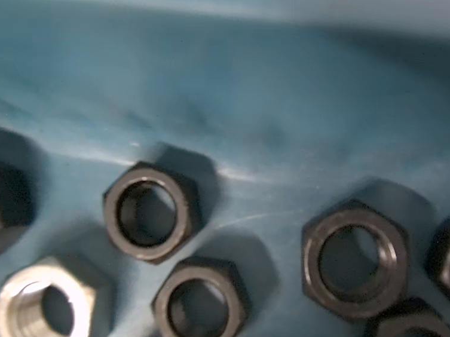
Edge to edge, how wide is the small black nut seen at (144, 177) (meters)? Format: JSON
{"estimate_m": 0.02}

